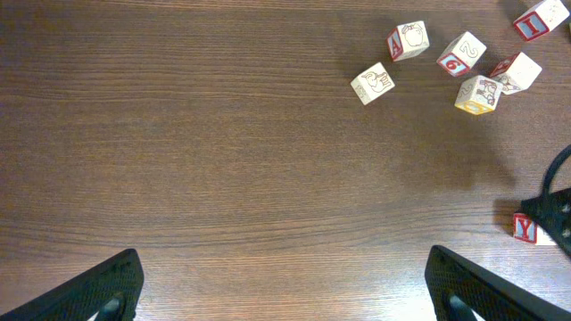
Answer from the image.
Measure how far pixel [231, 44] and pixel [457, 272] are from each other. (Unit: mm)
319
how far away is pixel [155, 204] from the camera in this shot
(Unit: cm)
31.8
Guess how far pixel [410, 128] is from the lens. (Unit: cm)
33.9
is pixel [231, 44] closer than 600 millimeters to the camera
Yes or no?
yes
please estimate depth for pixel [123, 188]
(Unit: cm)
31.7
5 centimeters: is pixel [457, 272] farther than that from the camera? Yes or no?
yes
